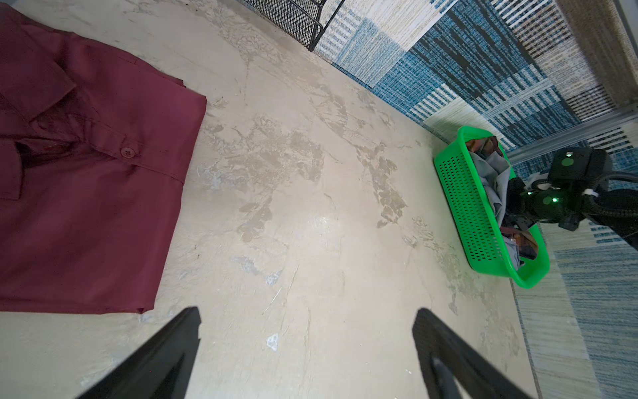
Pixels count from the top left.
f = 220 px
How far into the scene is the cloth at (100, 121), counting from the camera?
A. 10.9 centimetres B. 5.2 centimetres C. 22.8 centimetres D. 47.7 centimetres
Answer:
C
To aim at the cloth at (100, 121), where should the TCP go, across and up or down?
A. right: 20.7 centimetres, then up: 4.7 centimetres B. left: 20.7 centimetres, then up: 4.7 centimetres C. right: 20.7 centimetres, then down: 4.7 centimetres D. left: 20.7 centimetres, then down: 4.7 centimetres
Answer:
B
